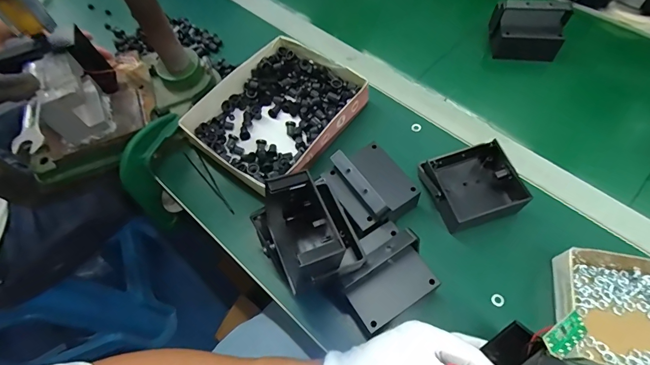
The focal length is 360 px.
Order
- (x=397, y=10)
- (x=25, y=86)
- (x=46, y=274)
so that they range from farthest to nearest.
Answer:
(x=397, y=10), (x=46, y=274), (x=25, y=86)

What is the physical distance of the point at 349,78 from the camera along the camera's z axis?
1.584ft

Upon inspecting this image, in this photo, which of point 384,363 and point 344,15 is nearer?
point 384,363

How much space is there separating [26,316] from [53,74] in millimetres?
614

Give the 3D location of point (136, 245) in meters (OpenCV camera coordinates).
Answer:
(-0.565, 0.188, 1.080)

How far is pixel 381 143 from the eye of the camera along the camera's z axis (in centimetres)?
58.2

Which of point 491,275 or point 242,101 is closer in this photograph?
point 491,275

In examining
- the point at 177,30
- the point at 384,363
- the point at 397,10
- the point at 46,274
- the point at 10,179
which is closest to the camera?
the point at 384,363

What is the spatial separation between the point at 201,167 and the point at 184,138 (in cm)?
4.7

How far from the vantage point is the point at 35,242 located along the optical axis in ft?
2.070

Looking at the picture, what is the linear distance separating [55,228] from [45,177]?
0.241 metres

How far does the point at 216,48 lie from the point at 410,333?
1.596 feet

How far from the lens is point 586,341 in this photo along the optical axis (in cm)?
34.6

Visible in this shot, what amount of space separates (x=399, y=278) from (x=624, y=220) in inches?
10.90

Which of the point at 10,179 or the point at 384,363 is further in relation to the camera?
the point at 10,179

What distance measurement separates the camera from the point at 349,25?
3.117 ft

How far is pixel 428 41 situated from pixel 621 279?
2.399 ft

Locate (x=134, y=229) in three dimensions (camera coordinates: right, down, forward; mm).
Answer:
(-556, 138, 1049)

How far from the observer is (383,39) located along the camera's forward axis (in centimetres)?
98.5

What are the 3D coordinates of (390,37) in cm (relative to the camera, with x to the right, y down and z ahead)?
(17.8, -39.5, 98.1)

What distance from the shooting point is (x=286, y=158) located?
1.512 feet

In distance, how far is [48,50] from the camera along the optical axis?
1.374 ft

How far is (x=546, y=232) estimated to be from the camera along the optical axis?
39.6 cm
